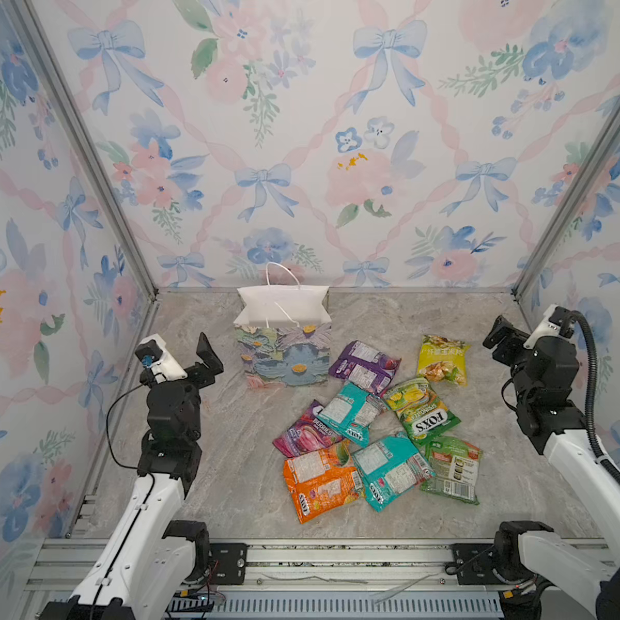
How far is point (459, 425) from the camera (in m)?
0.937
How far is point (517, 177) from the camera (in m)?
0.979
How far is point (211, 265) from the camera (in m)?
1.201
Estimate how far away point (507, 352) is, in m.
0.727
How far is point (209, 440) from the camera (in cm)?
91.8
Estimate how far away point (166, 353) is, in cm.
65.8
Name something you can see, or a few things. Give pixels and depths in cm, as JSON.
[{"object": "magenta Fox's candy packet", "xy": [309, 433], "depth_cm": 89.6}, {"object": "orange candy packet", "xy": [318, 482], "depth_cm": 82.5}]
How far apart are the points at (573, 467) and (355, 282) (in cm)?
83.9
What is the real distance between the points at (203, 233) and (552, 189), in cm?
94.6
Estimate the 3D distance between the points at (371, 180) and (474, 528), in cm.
84.2
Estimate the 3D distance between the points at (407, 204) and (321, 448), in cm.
67.3
